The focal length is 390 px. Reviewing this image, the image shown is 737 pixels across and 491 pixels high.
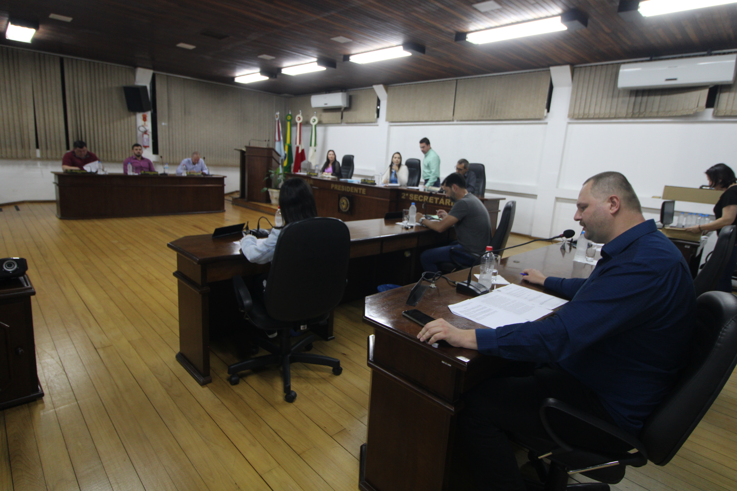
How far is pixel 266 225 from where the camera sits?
21.4 feet

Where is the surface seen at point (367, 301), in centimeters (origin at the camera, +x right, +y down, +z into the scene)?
(-1, 23, 160)

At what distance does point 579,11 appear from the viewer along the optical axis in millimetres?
4039

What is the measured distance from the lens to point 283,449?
1.80 meters

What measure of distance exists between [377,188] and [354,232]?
338 centimetres

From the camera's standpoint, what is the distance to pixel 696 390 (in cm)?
103

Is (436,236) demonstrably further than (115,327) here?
Yes

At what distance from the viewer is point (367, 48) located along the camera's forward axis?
602cm

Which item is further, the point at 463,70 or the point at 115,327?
the point at 463,70

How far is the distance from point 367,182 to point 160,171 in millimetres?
5804

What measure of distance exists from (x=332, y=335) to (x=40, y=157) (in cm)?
860

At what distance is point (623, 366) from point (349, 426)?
4.31 ft

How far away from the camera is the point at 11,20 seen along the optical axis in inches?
212

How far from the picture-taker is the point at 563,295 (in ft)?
5.91

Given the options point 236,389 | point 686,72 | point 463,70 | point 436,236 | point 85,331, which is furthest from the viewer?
point 463,70

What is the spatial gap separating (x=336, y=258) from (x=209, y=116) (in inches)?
383

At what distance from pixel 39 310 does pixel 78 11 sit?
4133 millimetres

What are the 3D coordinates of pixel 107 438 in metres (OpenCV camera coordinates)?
(-1.23, 0.90, 1.82)

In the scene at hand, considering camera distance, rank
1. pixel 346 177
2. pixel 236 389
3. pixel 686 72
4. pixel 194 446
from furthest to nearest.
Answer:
pixel 346 177
pixel 686 72
pixel 236 389
pixel 194 446

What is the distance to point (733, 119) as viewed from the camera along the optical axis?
512cm

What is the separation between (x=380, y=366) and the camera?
1433 mm

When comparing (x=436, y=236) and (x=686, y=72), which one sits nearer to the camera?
(x=436, y=236)

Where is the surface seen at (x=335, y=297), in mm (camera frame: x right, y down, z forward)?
(-185, 296, 2188)
